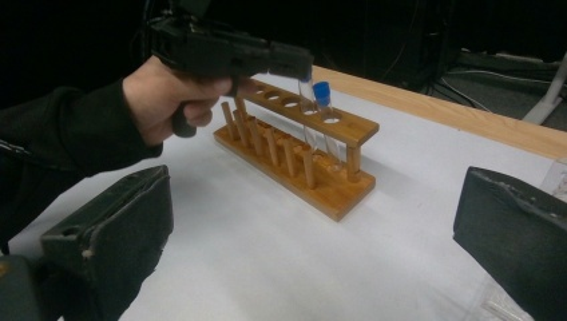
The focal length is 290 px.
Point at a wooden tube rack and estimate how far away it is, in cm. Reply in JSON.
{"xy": [332, 189], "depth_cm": 31.8}
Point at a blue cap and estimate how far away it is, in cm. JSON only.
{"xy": [321, 90], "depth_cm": 27.6}
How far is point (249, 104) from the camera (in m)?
0.526
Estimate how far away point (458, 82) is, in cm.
169.4
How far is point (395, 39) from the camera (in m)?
1.424
